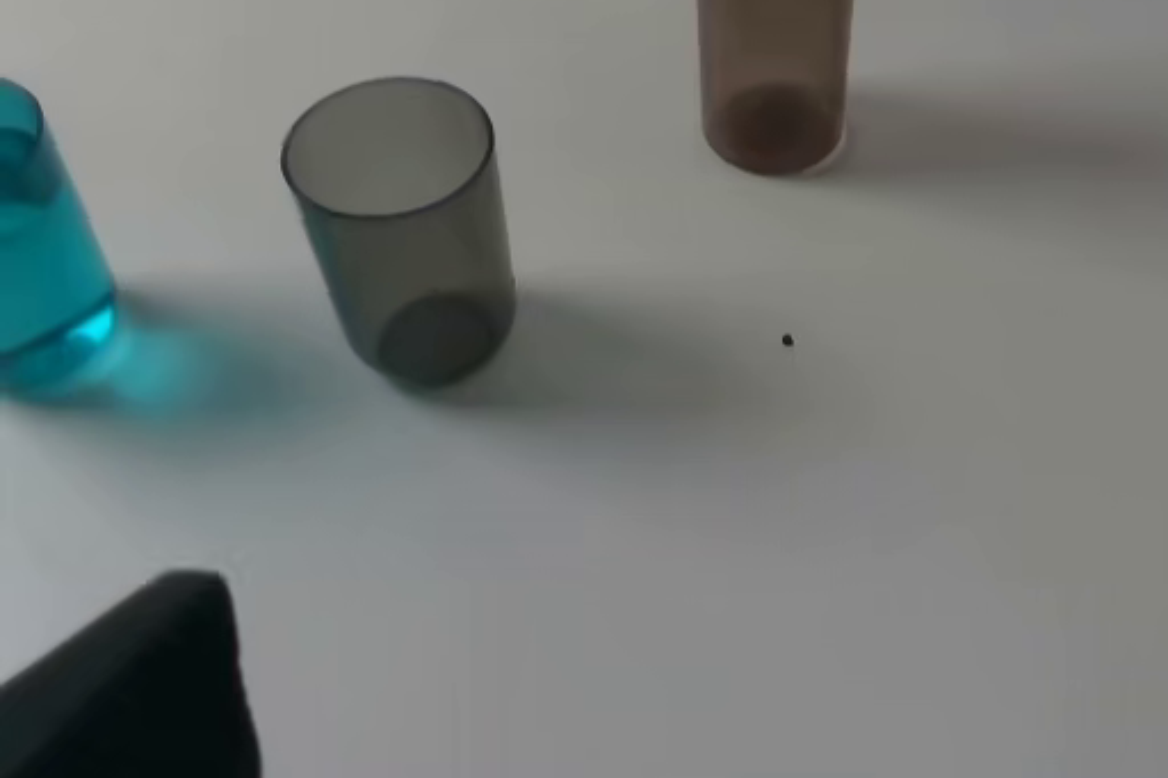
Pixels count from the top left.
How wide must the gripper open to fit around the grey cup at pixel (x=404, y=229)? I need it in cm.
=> 5.7 cm
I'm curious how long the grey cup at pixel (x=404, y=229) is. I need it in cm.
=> 9.8 cm
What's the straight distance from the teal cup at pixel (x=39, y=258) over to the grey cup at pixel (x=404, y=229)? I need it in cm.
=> 11.9 cm
